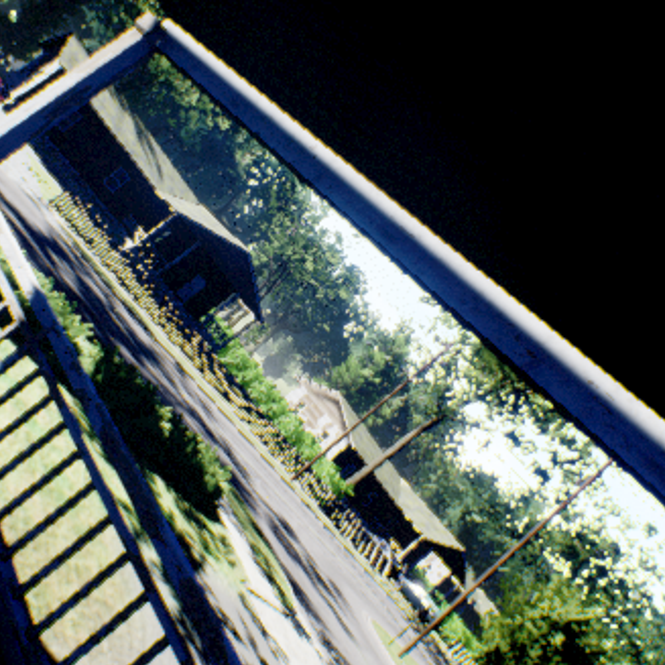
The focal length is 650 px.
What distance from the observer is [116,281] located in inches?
1116

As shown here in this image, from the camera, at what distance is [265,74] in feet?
16.1

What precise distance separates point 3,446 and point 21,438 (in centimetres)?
63

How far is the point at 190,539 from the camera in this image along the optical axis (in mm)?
12156

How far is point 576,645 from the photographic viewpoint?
26.3m

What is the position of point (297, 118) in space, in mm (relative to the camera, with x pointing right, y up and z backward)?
(-287, 1729, -5027)

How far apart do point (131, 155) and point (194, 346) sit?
15747 millimetres

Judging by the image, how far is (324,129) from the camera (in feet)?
15.3

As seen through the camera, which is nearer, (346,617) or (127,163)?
(346,617)

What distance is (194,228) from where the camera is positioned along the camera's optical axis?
1611 inches

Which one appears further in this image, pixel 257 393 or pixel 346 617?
pixel 257 393

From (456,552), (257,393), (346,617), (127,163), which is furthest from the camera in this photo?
(456,552)

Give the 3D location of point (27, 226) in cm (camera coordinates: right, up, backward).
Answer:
(-908, 322, -1865)

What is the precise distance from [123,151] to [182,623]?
37.8 m

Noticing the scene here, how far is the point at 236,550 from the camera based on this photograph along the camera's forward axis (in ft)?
47.2

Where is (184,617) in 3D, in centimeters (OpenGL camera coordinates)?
(-209, -385, -939)

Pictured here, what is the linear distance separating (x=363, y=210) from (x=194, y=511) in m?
10.7

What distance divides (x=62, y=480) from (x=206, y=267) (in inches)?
1596

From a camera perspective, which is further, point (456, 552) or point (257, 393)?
point (456, 552)

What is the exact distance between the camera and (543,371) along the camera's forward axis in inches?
147

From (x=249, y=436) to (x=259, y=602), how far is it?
19.9 metres

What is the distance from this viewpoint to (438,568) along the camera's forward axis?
275ft

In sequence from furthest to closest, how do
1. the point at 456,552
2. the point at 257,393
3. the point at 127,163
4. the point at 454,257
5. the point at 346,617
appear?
the point at 456,552
the point at 257,393
the point at 127,163
the point at 346,617
the point at 454,257
